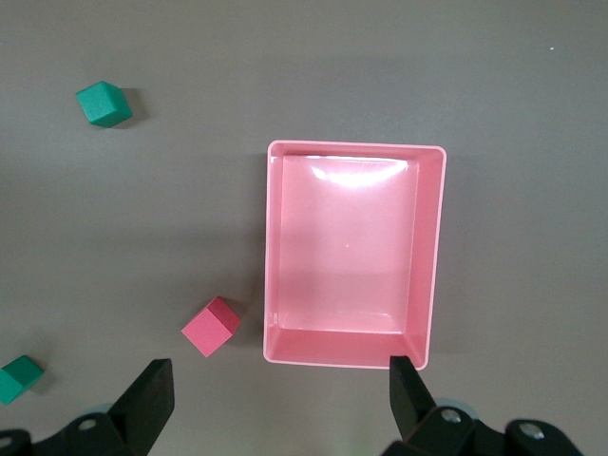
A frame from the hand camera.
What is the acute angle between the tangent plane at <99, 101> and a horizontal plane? 1 degree
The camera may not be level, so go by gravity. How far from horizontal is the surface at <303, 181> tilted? 1 degree
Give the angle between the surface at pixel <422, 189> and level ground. 83 degrees
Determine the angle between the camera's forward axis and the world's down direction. 9 degrees
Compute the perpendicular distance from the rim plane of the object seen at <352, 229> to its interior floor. 9 centimeters
